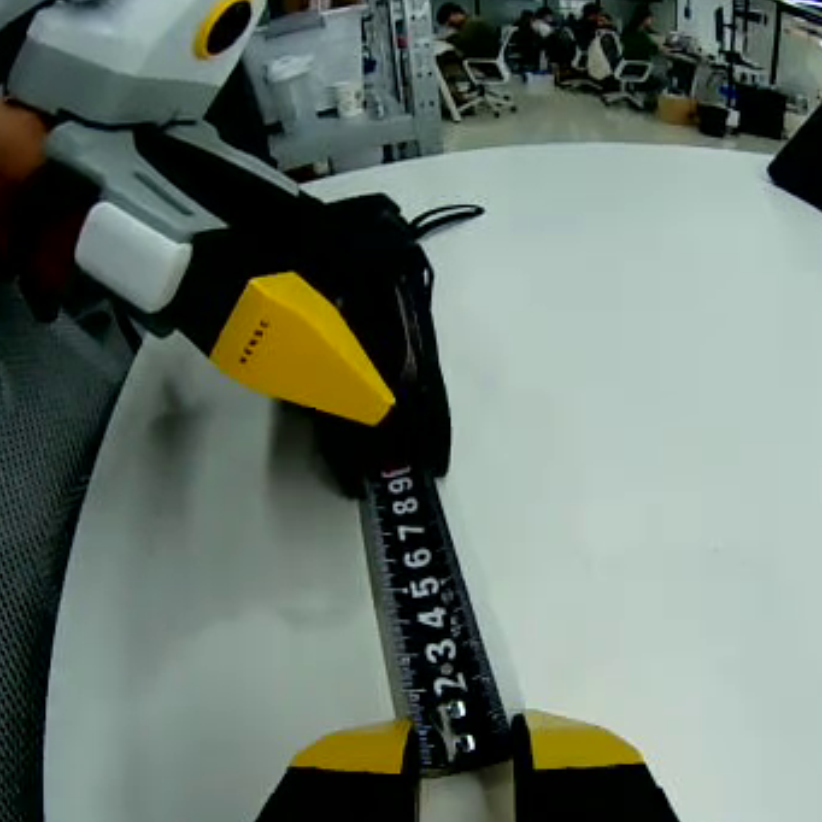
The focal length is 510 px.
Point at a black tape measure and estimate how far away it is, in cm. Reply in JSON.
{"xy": [444, 693], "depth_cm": 11.6}
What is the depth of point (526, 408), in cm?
20.0
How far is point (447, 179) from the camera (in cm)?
39.2
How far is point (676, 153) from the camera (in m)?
0.445
